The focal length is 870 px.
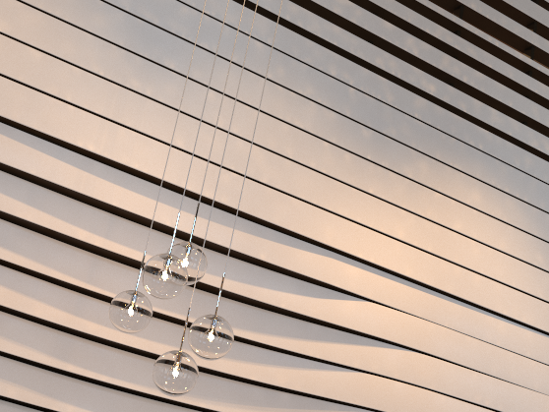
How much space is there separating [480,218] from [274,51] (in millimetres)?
1525

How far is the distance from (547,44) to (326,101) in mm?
1900

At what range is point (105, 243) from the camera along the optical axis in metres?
3.89

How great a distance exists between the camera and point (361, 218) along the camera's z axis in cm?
452

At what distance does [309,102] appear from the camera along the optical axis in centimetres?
451

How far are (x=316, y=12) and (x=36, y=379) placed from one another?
2418 millimetres

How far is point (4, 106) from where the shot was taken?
12.0 feet

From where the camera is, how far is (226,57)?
169 inches

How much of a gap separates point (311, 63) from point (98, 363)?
1876 millimetres

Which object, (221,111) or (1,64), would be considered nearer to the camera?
(1,64)

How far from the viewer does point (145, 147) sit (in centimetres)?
395

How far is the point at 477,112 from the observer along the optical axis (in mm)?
5143

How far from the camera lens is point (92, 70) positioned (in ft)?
12.8

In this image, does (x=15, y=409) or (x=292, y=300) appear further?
(x=292, y=300)

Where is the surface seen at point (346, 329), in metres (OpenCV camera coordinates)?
(0.37, 0.64, 4.43)

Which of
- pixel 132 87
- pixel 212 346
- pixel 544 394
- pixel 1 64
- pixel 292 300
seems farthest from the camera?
pixel 544 394

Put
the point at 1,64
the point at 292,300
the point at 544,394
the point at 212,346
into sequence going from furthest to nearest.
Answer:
the point at 544,394
the point at 292,300
the point at 1,64
the point at 212,346

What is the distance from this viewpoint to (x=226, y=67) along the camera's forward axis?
14.1 ft

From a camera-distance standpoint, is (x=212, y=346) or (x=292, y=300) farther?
(x=292, y=300)

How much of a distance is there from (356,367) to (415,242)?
2.51ft

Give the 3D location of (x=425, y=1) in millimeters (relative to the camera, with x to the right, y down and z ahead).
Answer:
(861, -1166, 5155)

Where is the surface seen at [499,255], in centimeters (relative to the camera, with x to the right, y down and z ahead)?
(127, 28, 498)

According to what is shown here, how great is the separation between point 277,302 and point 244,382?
44 cm
